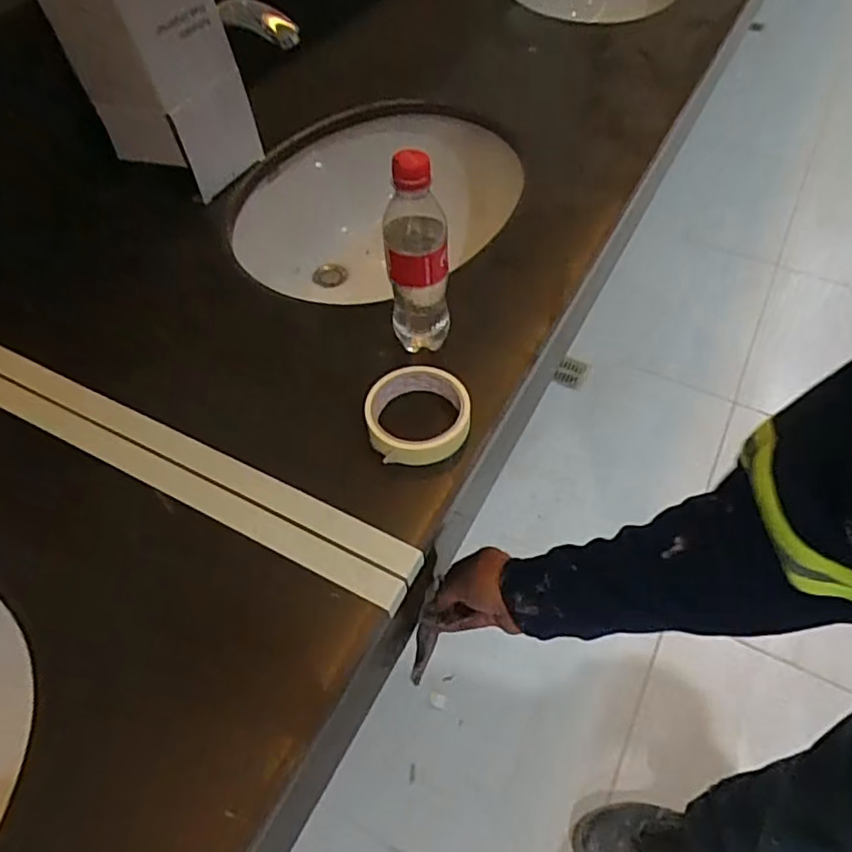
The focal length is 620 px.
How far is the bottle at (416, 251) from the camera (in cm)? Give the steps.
Opposite edges: (412, 148), (420, 352)
Real size ≈ 17.9 cm
Size in pixels = √((420 − 412)² + (352 − 148)²) = 204 px
Depth = focal length × real size / size in pixels = 620 × 17.9 / 204 = 54.4 cm
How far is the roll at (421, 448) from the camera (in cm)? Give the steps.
Opposite edges: (364, 416), (470, 416)
Real size ≈ 9.5 cm
Size in pixels = 470 − 364 = 106 px
Depth = focal length × real size / size in pixels = 620 × 9.5 / 106 = 55.6 cm
